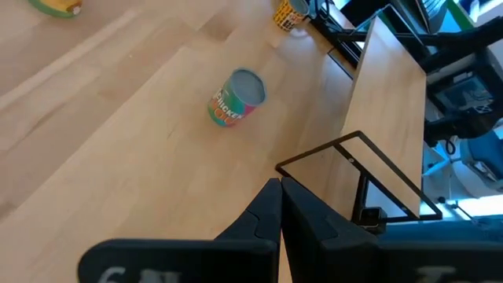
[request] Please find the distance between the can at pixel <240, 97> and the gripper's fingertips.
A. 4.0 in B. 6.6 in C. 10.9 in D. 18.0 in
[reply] C
